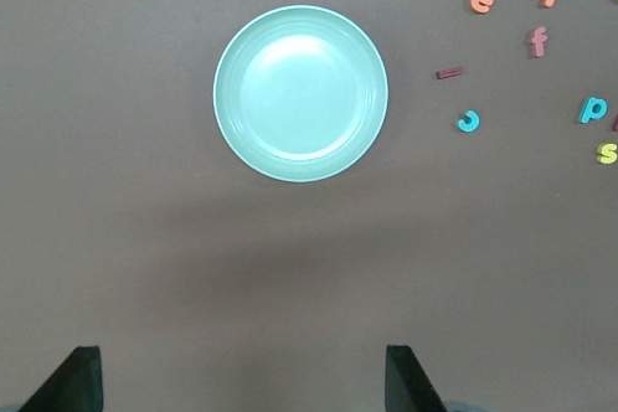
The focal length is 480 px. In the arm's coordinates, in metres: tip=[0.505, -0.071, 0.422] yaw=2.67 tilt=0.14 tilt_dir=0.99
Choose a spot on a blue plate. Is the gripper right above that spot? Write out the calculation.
Blue plate: pixel (300, 81)
Going straight down, the gripper lands at: (272, 145)
Gap right in the picture ≈ 0.035 m
Gap up in the picture ≈ 0.074 m
Picture right, in the arm's axes = (cos(yaw), sin(yaw)) = (cos(2.67), sin(2.67)) = (-0.891, 0.454)
Picture up, in the arm's axes = (-sin(yaw), cos(yaw)) = (-0.454, -0.891)
Move = gap right × picture right + gap up × picture up = 0.035 × (-0.891, 0.454) + 0.074 × (-0.454, -0.891) = (-0.065, -0.050) m
Target = tip + move = (0.505, -0.071) + (-0.065, -0.050) = (0.440, -0.121) m
Length of the move = √((-0.065)² + (-0.050)²) = 0.082 m
Lined up (within 0.02 m)? 0.082 ≥ 0.02, so no
